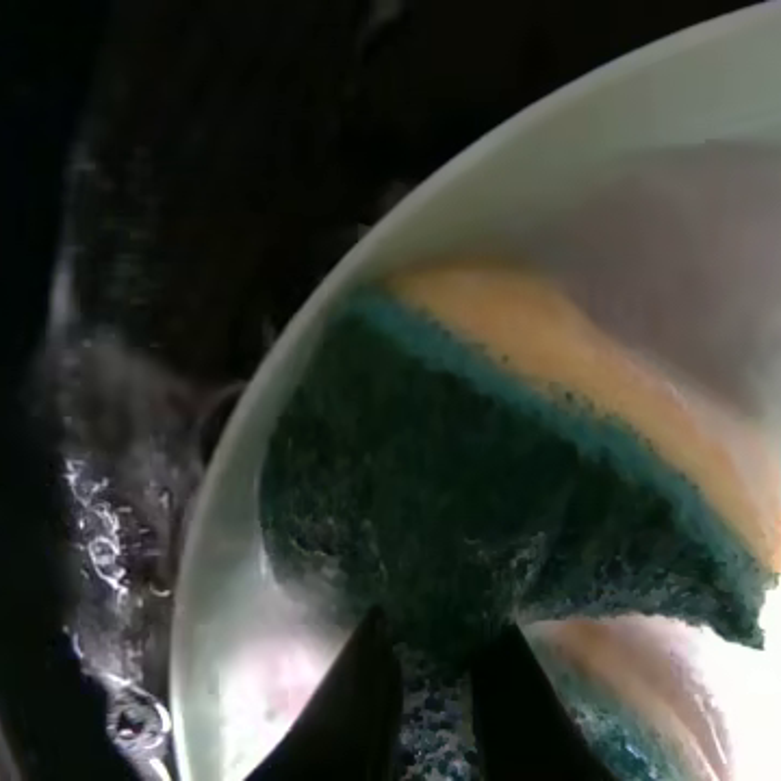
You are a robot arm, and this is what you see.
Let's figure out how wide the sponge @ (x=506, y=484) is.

0.047 metres

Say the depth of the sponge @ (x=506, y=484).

About 0.088 metres from the camera.

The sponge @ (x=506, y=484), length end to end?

0.072 metres.

